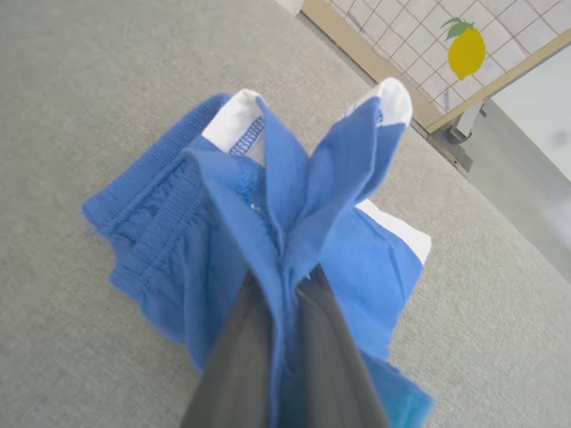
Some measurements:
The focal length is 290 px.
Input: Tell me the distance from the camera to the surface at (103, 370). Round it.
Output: Measured from the camera, the surface at (103, 370) is 6in away.
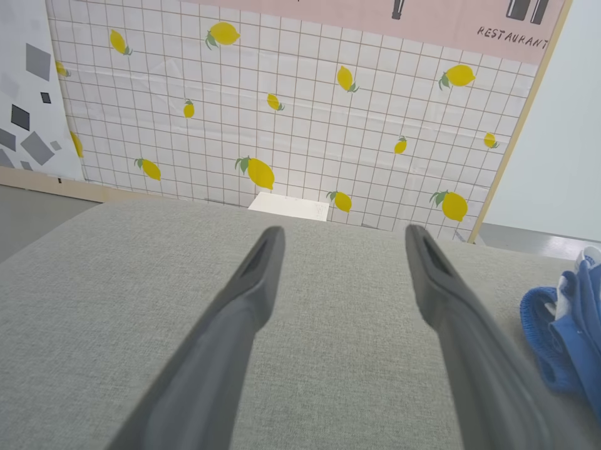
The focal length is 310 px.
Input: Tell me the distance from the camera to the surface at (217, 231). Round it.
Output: Measured from the camera, the surface at (217, 231) is 15in away.
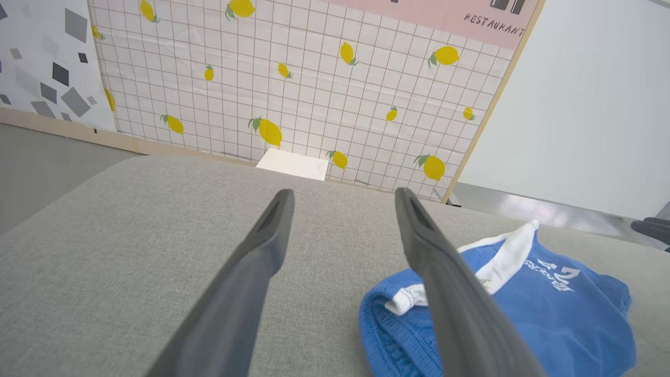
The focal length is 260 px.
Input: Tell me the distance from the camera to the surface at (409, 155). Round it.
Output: Measured from the camera, the surface at (409, 155) is 35in away.
